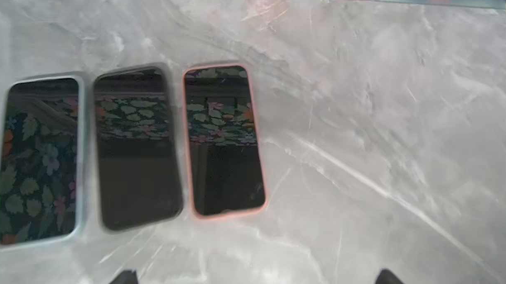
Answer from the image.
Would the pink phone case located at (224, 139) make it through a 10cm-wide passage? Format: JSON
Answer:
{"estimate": true}
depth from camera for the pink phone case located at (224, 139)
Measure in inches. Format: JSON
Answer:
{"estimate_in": 11.0}
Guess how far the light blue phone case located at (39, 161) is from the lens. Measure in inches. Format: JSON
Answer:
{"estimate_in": 10.0}
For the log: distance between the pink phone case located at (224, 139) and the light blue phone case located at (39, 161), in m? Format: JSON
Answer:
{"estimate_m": 0.169}
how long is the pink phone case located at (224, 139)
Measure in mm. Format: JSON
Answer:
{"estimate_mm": 145}
